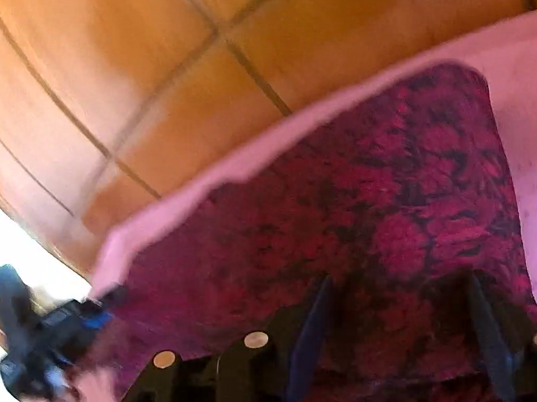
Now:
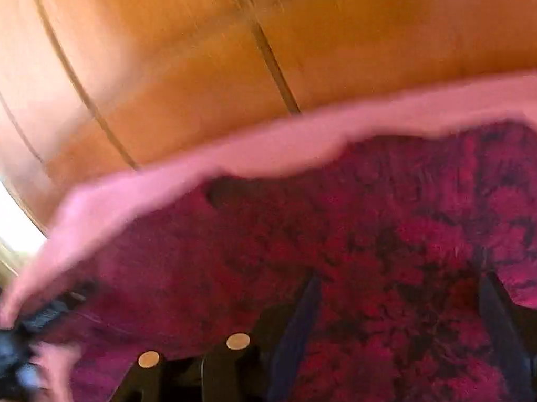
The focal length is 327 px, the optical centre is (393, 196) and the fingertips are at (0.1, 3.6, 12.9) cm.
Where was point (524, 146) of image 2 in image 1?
[456, 84]
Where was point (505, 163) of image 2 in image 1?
[435, 103]
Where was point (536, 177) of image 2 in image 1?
[469, 111]
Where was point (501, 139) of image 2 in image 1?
[433, 83]
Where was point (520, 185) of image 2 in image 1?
[451, 121]
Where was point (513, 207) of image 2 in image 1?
[445, 143]
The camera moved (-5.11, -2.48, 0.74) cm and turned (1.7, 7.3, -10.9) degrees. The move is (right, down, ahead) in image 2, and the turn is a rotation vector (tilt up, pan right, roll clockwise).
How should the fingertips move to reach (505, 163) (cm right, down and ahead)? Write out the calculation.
In image 1: (435, 103)
Lens distortion: small
Without the rotation = (435, 103) rotated by (-1.7, -7.3, 10.9) degrees = (409, 120)
Shift in x = 409 - 505 = -96 px
Pixels from centre = 409 - 393 = 16 px
Depth = (focal length · move right - pixels from centre · move ahead) / shift = (327 · (-5.11) - 16 · 0.74) / (-96) = (-1670.97 - 11.84) / (-96) = -1682.81 / (-96) = 17.5 cm
Right of the camera ≈ 6.3 cm
Down from the camera ≈ -1.9 cm
From the fingertips = (right, down, depth) - fingertips = (6.3, -1.9, 17.5) - (0.1, 3.6, 12.9) = (6.2, -5.5, 4.6) cm
Between the fingers? no
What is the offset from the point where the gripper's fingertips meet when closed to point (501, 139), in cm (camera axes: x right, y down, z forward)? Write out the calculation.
In image 1: (433, 83)
Lens distortion: small
Without the rotation = (433, 83) rotated by (-1.7, -7.3, 10.9) degrees = (410, 100)
Shift in x = 410 - 501 = -91 px
Pixels from centre = 410 - 393 = 17 px
Depth = (focal length · move right - pixels from centre · move ahead) / shift = (327 · (-5.11) - 17 · 0.74) / (-91) = (-1670.97 - 12.58) / (-91) = -1683.55 / (-91) = 18.5 cm
Right of the camera ≈ 6.4 cm
Down from the camera ≈ -3.4 cm
From the fingertips = (right, down, depth) - fingertips = (6.4, -3.4, 18.5) - (0.1, 3.6, 12.9) = (6.3, -7.0, 5.6) cm
Between the fingers? no
